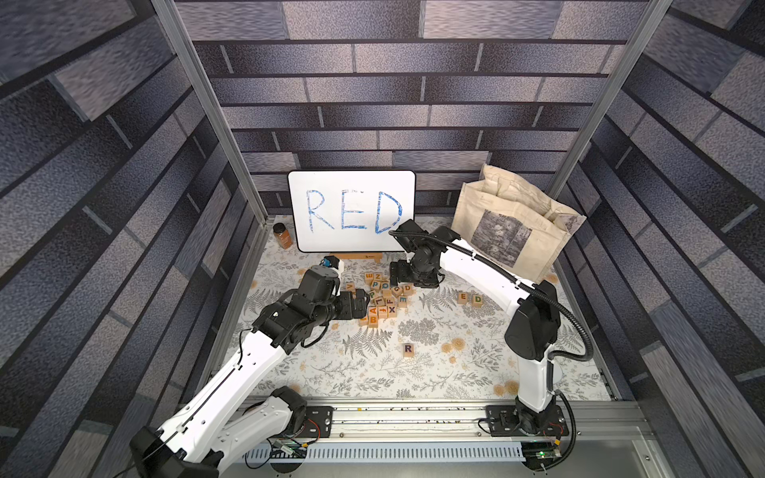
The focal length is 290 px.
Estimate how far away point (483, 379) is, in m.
0.827
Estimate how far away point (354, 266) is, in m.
1.076
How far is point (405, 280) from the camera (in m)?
0.758
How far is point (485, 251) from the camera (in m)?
1.009
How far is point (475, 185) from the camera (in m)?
0.926
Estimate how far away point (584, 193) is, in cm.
99.1
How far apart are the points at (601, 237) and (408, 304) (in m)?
0.646
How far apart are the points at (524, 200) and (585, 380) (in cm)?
55.9
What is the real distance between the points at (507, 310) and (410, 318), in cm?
46.2
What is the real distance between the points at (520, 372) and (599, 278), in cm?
52.0
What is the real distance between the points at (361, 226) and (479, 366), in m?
0.578
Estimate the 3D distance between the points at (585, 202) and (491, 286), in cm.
69.9
